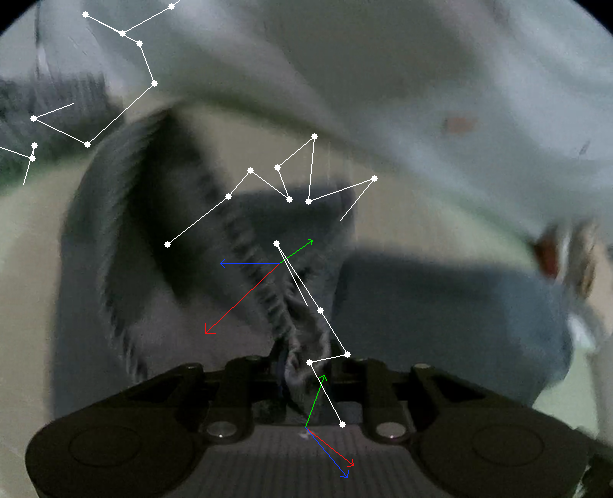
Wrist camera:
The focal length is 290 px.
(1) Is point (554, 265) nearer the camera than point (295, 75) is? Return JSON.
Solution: {"result": false}
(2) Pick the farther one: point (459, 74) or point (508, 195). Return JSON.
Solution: {"result": "point (508, 195)"}
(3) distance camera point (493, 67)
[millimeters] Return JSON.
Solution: {"result_mm": 262}
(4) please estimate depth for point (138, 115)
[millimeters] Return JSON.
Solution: {"result_mm": 317}
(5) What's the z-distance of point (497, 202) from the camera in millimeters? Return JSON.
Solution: {"result_mm": 518}
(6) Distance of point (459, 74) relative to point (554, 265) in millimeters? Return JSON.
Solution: {"result_mm": 558}
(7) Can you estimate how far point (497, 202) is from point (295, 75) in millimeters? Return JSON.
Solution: {"result_mm": 490}
